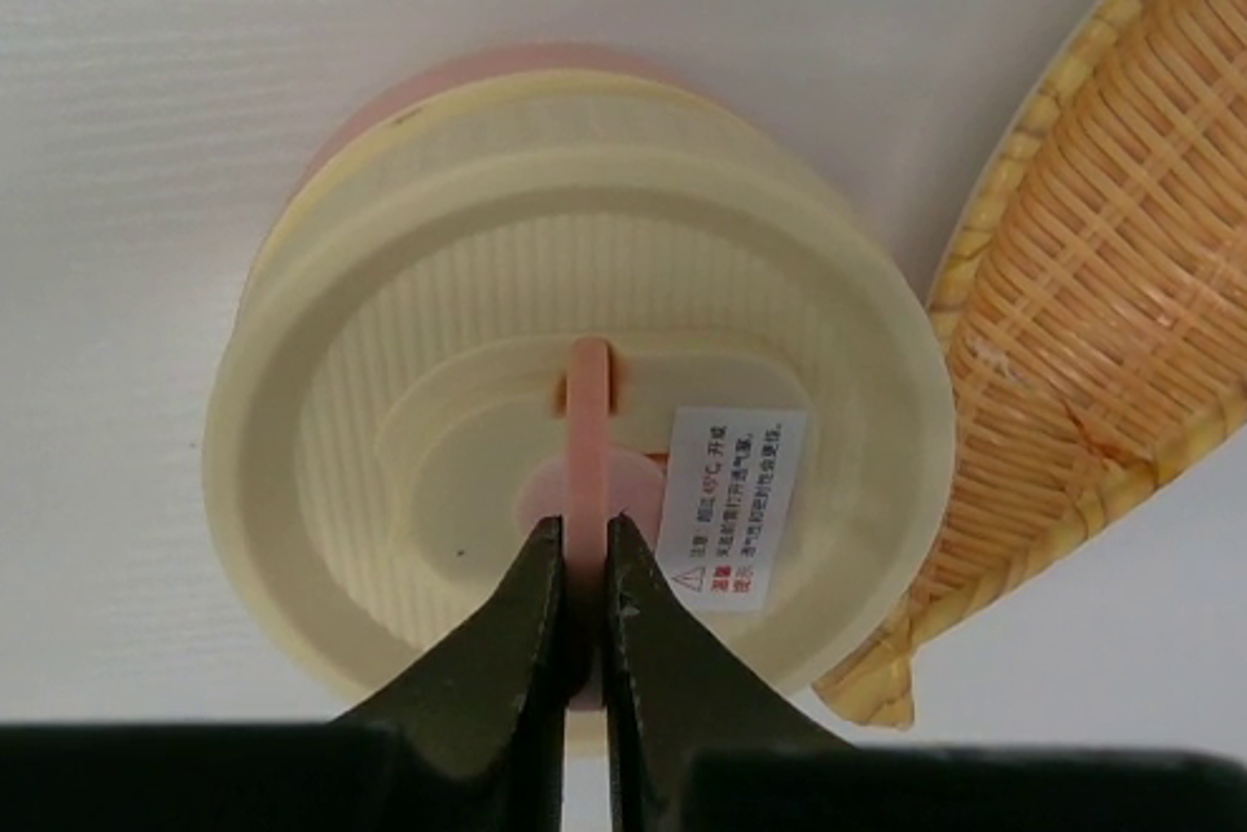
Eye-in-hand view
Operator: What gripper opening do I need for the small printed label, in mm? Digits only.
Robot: 20
